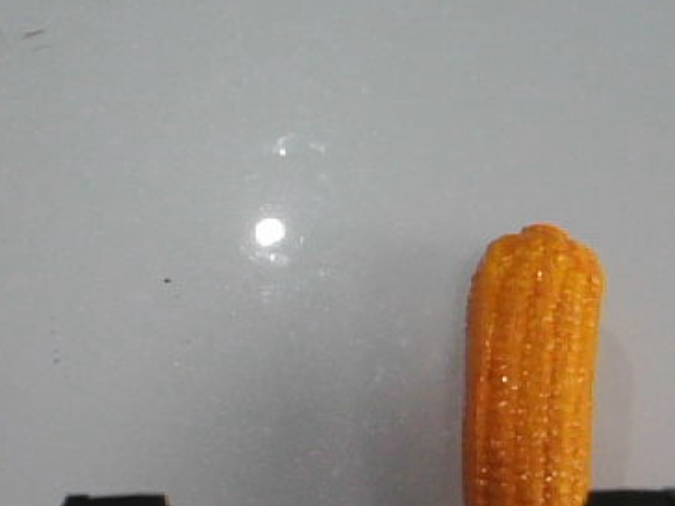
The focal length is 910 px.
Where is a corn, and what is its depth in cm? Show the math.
Pixel: (536, 282)
Endpoints: (464, 427), (590, 435)
Size in the image = √((590 - 464)² + (435 - 427)²) = 126 px
True size ≈ 4.0 cm
Depth = focal length × true size / size in the image = 910 × 4.0 / 126 = 28.9 cm
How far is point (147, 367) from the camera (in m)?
0.36
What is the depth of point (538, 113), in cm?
39.0
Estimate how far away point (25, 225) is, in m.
0.40
